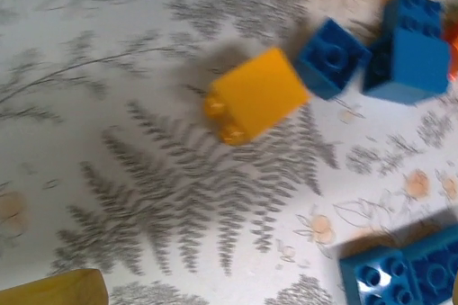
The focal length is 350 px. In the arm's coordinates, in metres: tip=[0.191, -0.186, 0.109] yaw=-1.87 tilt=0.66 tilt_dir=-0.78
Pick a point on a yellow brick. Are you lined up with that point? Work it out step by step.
Yellow brick: pixel (255, 95)
Where the gripper would land if lowered vertically: (217, 242)
Error right in the picture ≈ 0.012 m
Error up in the picture ≈ 0.071 m
Picture right, in the arm's axes = (cos(yaw), sin(yaw)) = (cos(-1.87), sin(-1.87)) = (-0.295, -0.956)
Picture up, in the arm's axes = (-sin(yaw), cos(yaw)) = (0.956, -0.295)
Move = error right × picture right + error up × picture up = 0.012 × (-0.295, -0.956) + 0.071 × (0.956, -0.295) = (0.064, -0.032) m
New position = tip + move = (0.191, -0.186) + (0.064, -0.032) = (0.255, -0.218) m
Distance to move = √(0.064² + (-0.032)²) = 0.072 m
Lined up (within 0.02 m)? 0.072 ≥ 0.02, so no
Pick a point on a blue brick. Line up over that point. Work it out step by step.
Blue brick: pixel (333, 55)
Where the gripper would land if lowered vertically: (217, 242)
Error right in the picture ≈ 0.060 m
Error up in the picture ≈ 0.101 m
Picture right, in the arm's axes = (cos(yaw), sin(yaw)) = (cos(-1.87), sin(-1.87)) = (-0.295, -0.956)
Picture up, in the arm's axes = (-sin(yaw), cos(yaw)) = (0.956, -0.295)
Move = error right × picture right + error up × picture up = 0.060 × (-0.295, -0.956) + 0.101 × (0.956, -0.295) = (0.079, -0.087) m
New position = tip + move = (0.191, -0.186) + (0.079, -0.087) = (0.270, -0.273) m
Distance to move = √(0.079² + (-0.087)²) = 0.118 m
Already lined up (within 0.02 m)? 0.118 ≥ 0.02, so no
